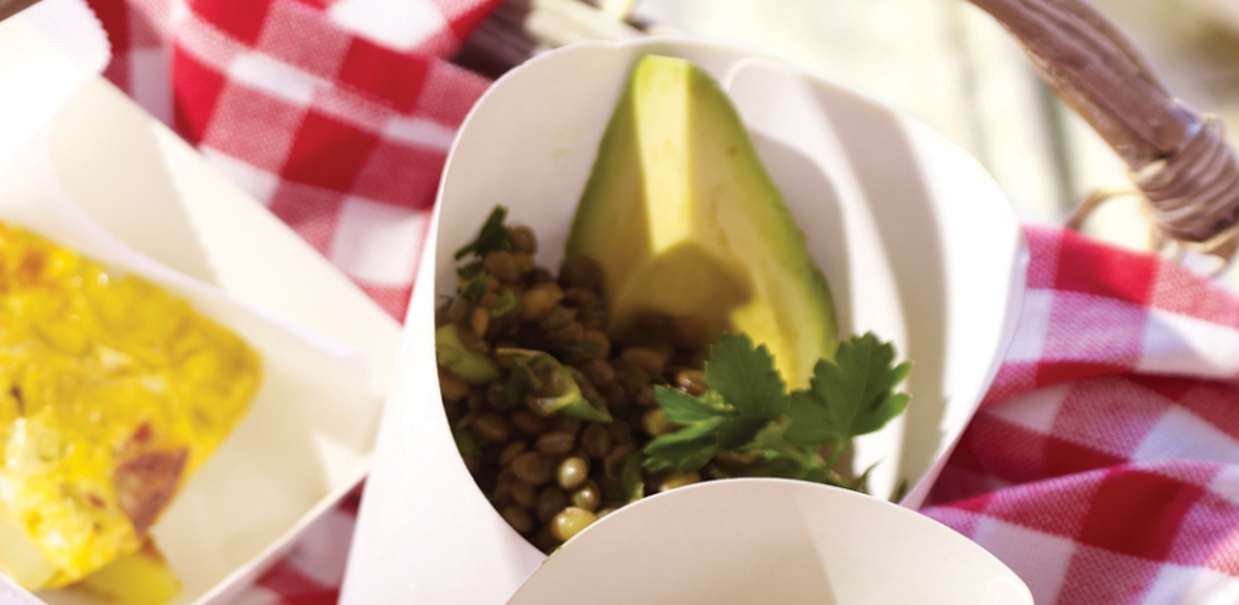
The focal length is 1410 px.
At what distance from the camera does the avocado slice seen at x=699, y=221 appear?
approximately 26.0 cm
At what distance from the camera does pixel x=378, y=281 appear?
approximately 32.9 cm
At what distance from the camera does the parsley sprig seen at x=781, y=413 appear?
approximately 24.0 cm
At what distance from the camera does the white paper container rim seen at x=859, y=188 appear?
approximately 27.6 cm
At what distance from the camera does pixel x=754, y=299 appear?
approximately 26.4 cm
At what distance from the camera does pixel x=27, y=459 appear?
approximately 27.4 cm
